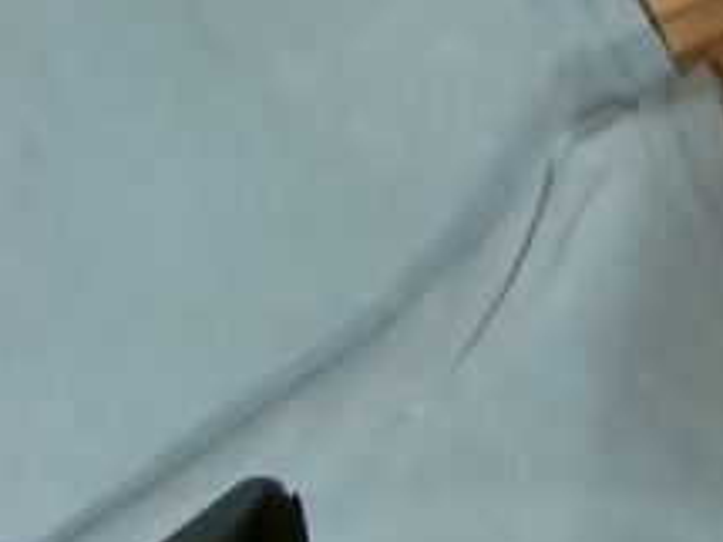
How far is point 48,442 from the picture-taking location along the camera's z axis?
294 millimetres

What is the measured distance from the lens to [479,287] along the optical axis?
239mm

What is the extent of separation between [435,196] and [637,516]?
8.6 centimetres

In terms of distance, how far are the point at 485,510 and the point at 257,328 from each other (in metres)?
0.067

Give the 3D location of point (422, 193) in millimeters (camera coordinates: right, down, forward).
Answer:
(14, -17, 236)

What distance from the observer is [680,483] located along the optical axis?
9.43 inches

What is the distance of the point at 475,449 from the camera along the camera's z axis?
25.4 centimetres

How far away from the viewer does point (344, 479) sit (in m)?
0.269

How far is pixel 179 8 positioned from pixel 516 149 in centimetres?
7.8

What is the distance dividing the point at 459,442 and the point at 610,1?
4.18 inches

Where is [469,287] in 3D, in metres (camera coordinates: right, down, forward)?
(0.024, 0.004, 0.240)

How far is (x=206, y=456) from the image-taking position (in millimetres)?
279

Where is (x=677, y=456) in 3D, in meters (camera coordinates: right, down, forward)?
(0.070, 0.041, 0.237)

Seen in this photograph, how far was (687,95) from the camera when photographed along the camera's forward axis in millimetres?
208

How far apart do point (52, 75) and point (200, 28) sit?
0.038 metres

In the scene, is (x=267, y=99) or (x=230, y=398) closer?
(x=267, y=99)

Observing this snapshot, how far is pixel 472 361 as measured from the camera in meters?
0.246

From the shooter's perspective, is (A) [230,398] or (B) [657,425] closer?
(B) [657,425]

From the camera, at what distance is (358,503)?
0.270m
